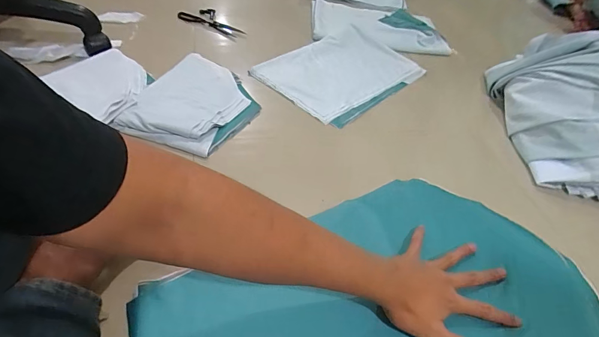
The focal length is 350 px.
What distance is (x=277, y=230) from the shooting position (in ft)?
1.07

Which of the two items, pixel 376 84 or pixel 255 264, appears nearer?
pixel 255 264

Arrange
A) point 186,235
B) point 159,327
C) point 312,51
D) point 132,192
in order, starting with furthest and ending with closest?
point 312,51 > point 159,327 > point 186,235 > point 132,192

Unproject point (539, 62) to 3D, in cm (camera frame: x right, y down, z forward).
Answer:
(54.0, -23.9, 79.9)

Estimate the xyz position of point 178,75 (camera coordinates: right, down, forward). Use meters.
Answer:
(-0.280, -0.215, 0.820)

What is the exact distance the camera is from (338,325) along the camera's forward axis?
17.15 inches

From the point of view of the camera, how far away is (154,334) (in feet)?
1.37

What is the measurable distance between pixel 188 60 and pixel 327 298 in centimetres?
66.8

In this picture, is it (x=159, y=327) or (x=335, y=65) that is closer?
(x=159, y=327)

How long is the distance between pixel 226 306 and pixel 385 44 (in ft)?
2.81

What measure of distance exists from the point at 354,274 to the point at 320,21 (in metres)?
0.93

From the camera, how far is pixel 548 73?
2.440 feet

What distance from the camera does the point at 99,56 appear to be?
31.50 inches

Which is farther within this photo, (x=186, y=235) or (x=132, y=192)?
(x=186, y=235)

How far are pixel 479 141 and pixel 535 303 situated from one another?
550 mm

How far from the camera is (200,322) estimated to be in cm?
43.2

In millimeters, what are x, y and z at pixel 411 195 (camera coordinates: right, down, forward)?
(186, 45, 591)

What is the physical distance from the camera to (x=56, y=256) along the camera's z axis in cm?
40.2

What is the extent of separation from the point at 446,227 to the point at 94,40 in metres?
0.85

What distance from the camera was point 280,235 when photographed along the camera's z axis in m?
0.33

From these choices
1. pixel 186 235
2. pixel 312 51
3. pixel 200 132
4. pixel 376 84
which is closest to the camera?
pixel 186 235

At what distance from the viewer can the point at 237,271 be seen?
32.9 centimetres

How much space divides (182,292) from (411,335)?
0.29m
